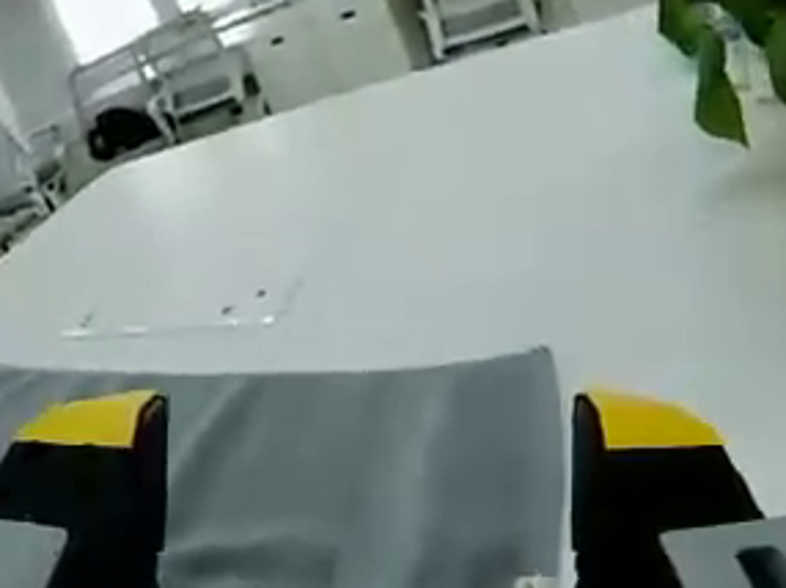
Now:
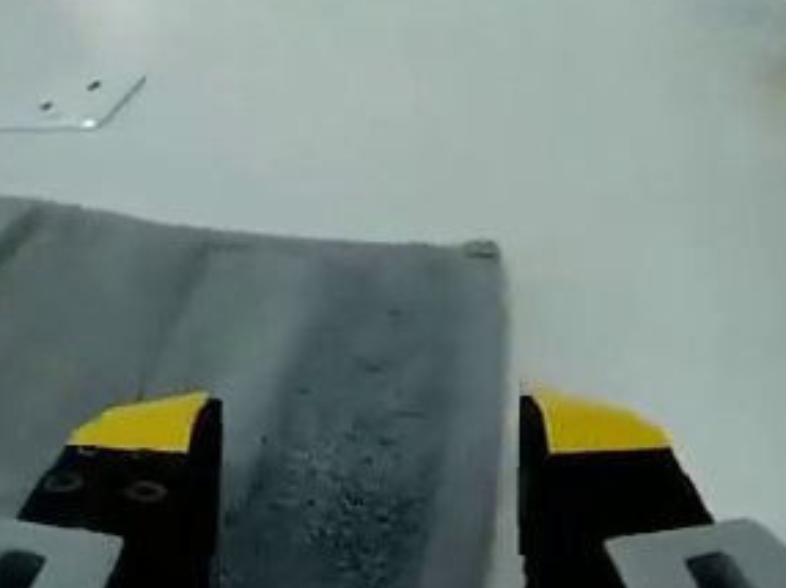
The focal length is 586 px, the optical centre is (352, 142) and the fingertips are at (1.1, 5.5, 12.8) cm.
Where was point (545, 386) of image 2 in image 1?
[598, 386]
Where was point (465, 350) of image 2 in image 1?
[538, 422]
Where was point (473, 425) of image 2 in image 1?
[545, 476]
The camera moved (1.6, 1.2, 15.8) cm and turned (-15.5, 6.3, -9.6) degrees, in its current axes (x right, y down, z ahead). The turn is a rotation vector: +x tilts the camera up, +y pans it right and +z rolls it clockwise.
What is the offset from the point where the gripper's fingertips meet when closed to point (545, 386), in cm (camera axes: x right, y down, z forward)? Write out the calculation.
In image 1: (598, 386)
Lens distortion: too large to triangulate
Depth by eye ≈ 13.7 cm
Right of the camera ≈ 5.0 cm
Down from the camera ≈ 6.4 cm
From the fingertips = (right, down, depth) − fingertips = (5.0, 6.4, 13.7) − (1.1, 5.5, 12.8) = (3.9, 0.9, 0.9) cm
Between the fingers? maybe
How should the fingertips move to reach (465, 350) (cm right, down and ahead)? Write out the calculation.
In image 1: (538, 422)
Lens distortion: too large to triangulate
Depth by eye ≈ 15.1 cm
Right of the camera ≈ 3.1 cm
Down from the camera ≈ 5.7 cm
From the fingertips = (right, down, depth) − fingertips = (3.1, 5.7, 15.1) − (1.1, 5.5, 12.8) = (2.0, 0.2, 2.3) cm
Between the fingers? no
